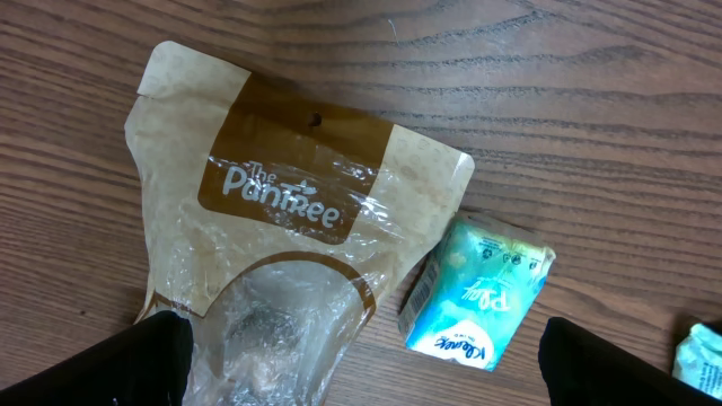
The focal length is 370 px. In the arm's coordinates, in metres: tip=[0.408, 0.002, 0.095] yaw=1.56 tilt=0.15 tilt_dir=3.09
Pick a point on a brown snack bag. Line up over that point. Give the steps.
Brown snack bag: at (282, 226)
Where the gripper would land: (359, 224)
Error right in the image: about -0.036 m
Error up in the image: about 0.000 m
Image right, in the arm's axes = (cos(yaw), sin(yaw)) = (cos(1.56), sin(1.56)) = (0.011, 1.000)
Image up, in the arm's axes = (-sin(yaw), cos(yaw)) = (-1.000, 0.011)
Move = error right * image right + error up * image up = -0.036 * (0.011, 1.000) + 0.000 * (-1.000, 0.011) = (0.000, -0.036) m
Goal = tip + move = (0.408, 0.002) + (0.000, -0.036) = (0.408, -0.034) m
Distance to move = sqrt(0.000^2 + (-0.036)^2) = 0.036 m
Already lined up (within 0.02 m)? 0.036 >= 0.02, so no
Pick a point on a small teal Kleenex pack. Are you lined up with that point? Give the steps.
Small teal Kleenex pack: at (480, 296)
Where the gripper would land: (359, 224)
Error right in the image: about 0.058 m
Error up in the image: about -0.034 m
Image right, in the arm's axes = (cos(yaw), sin(yaw)) = (cos(1.56), sin(1.56)) = (0.011, 1.000)
Image up, in the arm's axes = (-sin(yaw), cos(yaw)) = (-1.000, 0.011)
Move = error right * image right + error up * image up = 0.058 * (0.011, 1.000) + (-0.034) * (-1.000, 0.011) = (0.035, 0.058) m
Goal = tip + move = (0.408, 0.002) + (0.035, 0.058) = (0.443, 0.060) m
Distance to move = sqrt(0.035^2 + 0.058^2) = 0.068 m
Lined up (within 0.02 m)? 0.068 >= 0.02, so no
